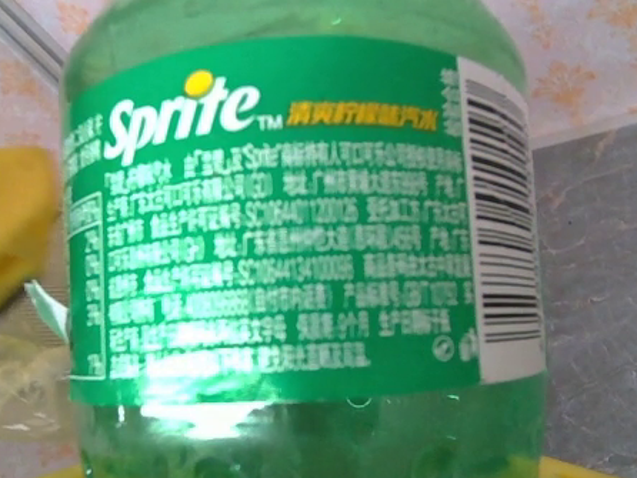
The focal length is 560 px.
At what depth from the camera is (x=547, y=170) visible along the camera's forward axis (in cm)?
54.7

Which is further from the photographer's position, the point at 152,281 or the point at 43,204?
the point at 43,204

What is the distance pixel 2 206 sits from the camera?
0.482 feet

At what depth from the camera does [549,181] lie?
53.5 centimetres

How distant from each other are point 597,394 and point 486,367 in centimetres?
36.6

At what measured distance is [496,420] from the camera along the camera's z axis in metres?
0.060

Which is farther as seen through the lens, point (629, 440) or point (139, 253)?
point (629, 440)

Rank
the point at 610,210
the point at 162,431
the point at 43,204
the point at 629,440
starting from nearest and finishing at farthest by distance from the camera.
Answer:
the point at 162,431 → the point at 43,204 → the point at 629,440 → the point at 610,210

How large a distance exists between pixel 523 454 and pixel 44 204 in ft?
0.423

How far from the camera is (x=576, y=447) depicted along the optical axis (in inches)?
13.93

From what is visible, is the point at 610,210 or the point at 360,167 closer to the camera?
the point at 360,167

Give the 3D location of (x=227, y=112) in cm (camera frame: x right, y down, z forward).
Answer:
(-0.9, -1.2, 5.4)

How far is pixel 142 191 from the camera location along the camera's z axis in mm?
56

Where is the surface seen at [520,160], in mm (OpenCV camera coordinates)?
(25, -10, 69)

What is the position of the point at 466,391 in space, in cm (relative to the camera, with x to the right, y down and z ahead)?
(1.6, 1.6, 5.7)

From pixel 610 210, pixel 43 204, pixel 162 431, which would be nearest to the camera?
pixel 162 431

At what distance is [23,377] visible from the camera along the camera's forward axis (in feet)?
0.725

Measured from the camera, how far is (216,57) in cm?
5.4

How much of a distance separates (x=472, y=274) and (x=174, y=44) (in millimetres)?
38

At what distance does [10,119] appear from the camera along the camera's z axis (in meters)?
0.728

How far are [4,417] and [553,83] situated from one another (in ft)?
1.804

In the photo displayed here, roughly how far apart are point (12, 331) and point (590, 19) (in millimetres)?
524

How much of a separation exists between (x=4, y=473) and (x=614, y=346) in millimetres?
666
